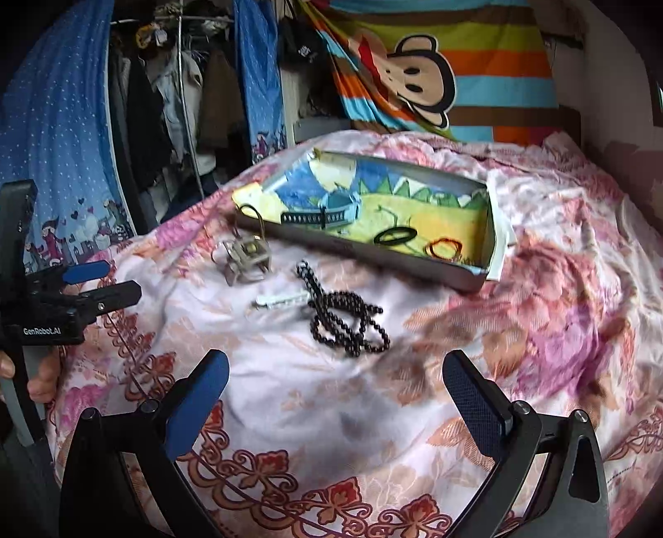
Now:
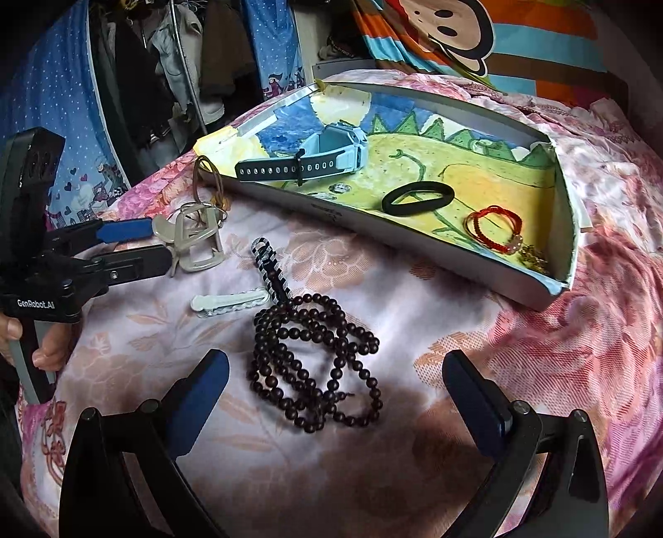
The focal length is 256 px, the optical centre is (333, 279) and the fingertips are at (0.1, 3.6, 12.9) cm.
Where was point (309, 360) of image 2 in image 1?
[346, 321]
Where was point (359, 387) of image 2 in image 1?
[375, 333]
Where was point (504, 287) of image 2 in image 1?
[450, 279]
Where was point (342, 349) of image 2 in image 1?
[362, 315]
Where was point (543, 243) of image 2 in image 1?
[477, 256]
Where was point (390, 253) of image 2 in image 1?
[379, 270]
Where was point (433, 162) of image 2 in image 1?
[402, 213]
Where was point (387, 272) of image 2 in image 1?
[379, 279]
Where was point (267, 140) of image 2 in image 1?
[284, 196]
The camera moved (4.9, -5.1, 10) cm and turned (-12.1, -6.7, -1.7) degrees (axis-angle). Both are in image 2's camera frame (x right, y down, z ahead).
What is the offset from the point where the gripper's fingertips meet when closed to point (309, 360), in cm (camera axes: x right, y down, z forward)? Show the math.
Same point in image 1: (346, 321)
Lens distortion: small
Corrected for the turn = (346, 321) rotated by (12.1, 6.7, 1.7) degrees = (376, 267)
Shift in y = 267 - 360 = -93 px
Pixels from centre = 267 - 279 = -12 px
Depth = (focal length · move down - pixels from centre · move ahead) / shift = (256 · (-5.1) - (-12) · 10) / (-93) = (-1305.6 - (-120)) / (-93) = -1185.6 / (-93) = 12.7 cm
Right of the camera = (x - centre x) · depth / focal length = (309 - 333) · 12.7 / 256 = -1.2 cm
Down from the camera = (y - centre y) · depth / focal length = (360 - 279) · 12.7 / 256 = 4.0 cm
Offset = (right, down, depth) - fingertips = (-1.2, 4.0, 12.7) - (0.1, 3.6, 12.9) = (-1.3, 0.4, -0.2) cm
Between the fingers? yes
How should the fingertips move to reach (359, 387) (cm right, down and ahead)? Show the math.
Same point in image 1: (375, 333)
Lens distortion: small
Corrected for the turn = (375, 333) rotated by (12.1, 6.7, 1.7) degrees = (404, 280)
Shift in y = 280 - 387 = -107 px
Pixels from centre = 280 - 279 = 1 px
Depth = (focal length · move down - pixels from centre · move ahead) / shift = (256 · (-5.1) - 1 · 10) / (-107) = (-1305.6 - 10) / (-107) = -1315.6 / (-107) = 12.3 cm
Right of the camera ≈ 1.4 cm
Down from the camera ≈ 5.6 cm
Offset = (right, down, depth) - fingertips = (1.4, 5.6, 12.3) - (0.1, 3.6, 12.9) = (1.3, 2.0, -0.6) cm
Between the fingers? maybe
